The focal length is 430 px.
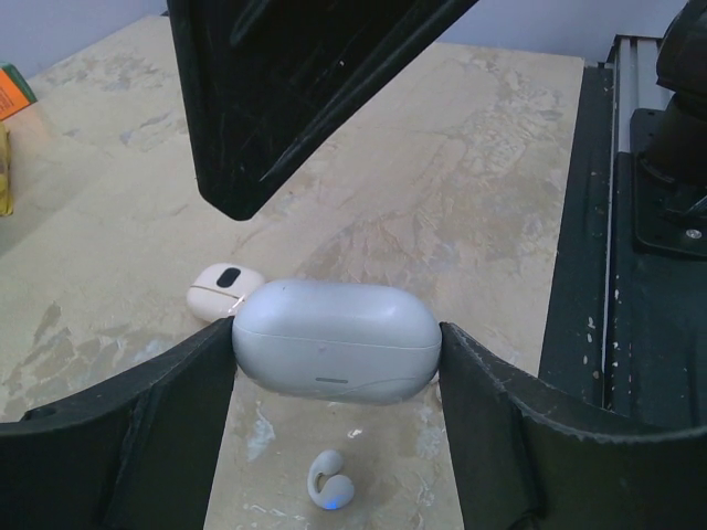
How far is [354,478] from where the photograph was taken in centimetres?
22.6

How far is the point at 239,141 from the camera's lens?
87 millimetres

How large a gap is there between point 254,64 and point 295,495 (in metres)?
0.21

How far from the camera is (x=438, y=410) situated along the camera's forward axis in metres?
0.25

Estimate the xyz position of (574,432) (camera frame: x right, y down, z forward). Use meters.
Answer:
(0.032, 0.025, 0.064)

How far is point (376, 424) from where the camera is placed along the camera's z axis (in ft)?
0.80

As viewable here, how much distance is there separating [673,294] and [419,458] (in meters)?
0.21

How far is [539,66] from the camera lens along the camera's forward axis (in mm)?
524

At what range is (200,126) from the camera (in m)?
0.09

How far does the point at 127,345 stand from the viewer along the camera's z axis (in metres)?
0.29

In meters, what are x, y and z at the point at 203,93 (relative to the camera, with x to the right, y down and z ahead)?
(-0.030, -0.033, 0.081)

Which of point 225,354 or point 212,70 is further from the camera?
point 225,354

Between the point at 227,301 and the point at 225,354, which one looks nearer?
the point at 225,354

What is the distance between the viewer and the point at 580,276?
12.19 inches

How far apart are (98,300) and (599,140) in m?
0.47

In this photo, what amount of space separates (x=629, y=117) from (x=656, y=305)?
24.7 centimetres

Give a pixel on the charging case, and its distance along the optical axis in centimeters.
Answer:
(335,341), 12.7 centimeters

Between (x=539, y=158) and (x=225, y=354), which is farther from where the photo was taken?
(x=539, y=158)
